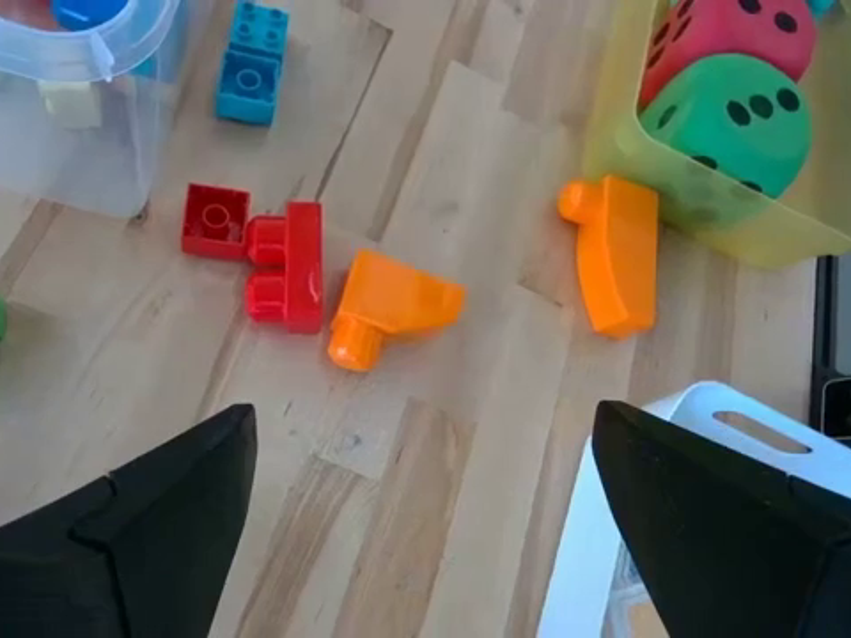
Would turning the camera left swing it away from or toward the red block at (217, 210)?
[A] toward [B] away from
[A]
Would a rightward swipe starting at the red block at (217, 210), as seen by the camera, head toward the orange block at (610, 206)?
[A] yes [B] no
[A]
